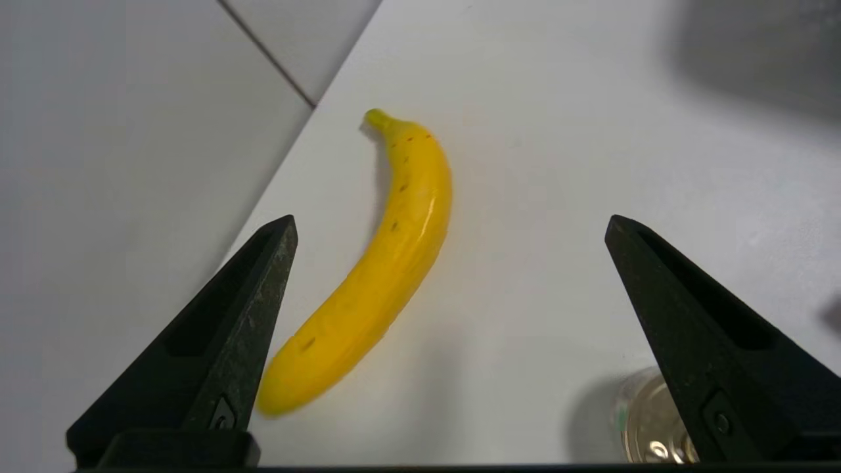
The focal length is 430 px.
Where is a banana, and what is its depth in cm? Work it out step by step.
Position in the image: (343, 330)
Opposite edges: (319, 395), (423, 128)
Size in the image = √((423 − 319)² + (395 − 128)²) = 287 px
Physical size ≈ 16.5 cm
Depth = focal length × physical size ÷ size in the image = 430 × 16.5 ÷ 287 = 24.7 cm
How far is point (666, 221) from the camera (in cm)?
23.8
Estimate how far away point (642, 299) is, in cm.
10.4
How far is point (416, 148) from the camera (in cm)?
23.7
